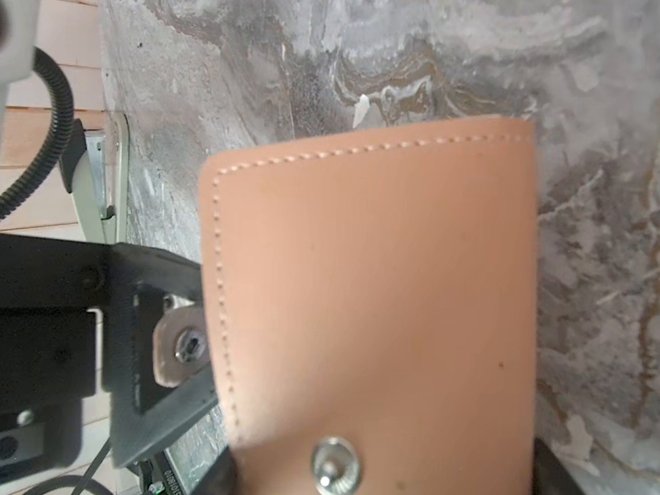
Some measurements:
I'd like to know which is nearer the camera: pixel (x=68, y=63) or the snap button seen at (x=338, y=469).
That would be the snap button seen at (x=338, y=469).
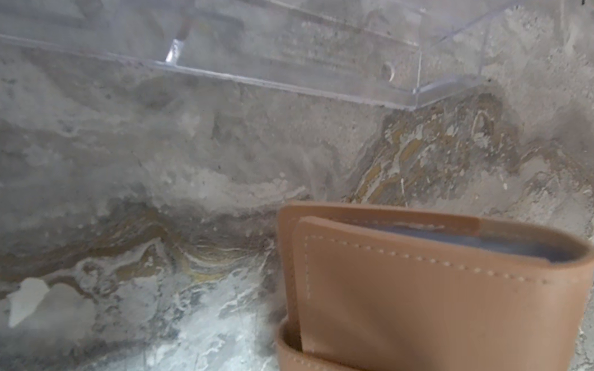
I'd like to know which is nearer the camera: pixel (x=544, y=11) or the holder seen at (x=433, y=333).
That would be the holder seen at (x=433, y=333).
